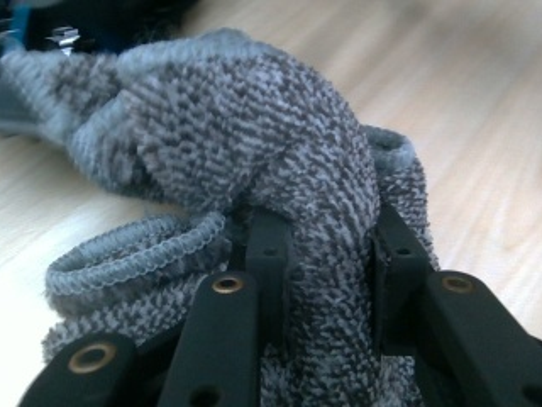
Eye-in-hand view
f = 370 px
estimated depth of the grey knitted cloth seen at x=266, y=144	2.9 inches
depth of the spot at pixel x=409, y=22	6.7 inches
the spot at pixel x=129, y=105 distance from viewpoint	2.8 inches
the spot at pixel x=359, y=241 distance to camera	2.9 inches
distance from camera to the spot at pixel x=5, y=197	4.4 inches
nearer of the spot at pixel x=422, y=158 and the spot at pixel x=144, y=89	the spot at pixel x=144, y=89
